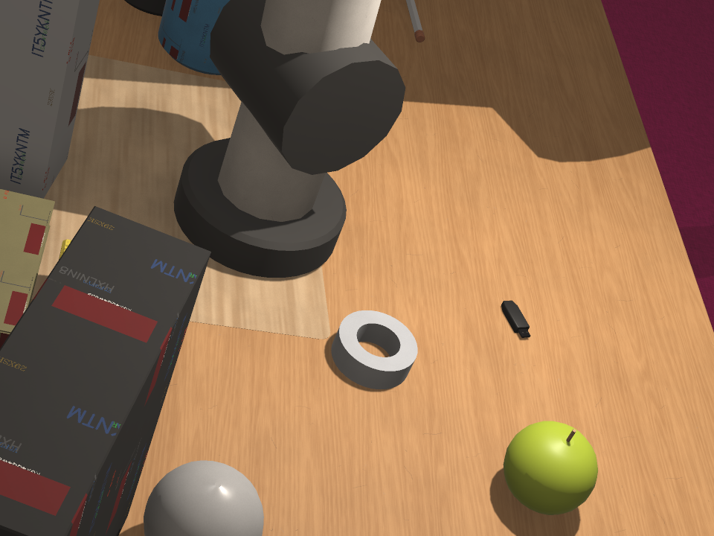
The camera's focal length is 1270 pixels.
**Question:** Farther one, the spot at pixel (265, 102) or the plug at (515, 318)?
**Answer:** The plug at (515, 318)

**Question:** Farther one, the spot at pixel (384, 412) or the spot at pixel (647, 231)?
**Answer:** The spot at pixel (647, 231)

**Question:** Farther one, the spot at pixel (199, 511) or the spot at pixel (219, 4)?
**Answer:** The spot at pixel (219, 4)

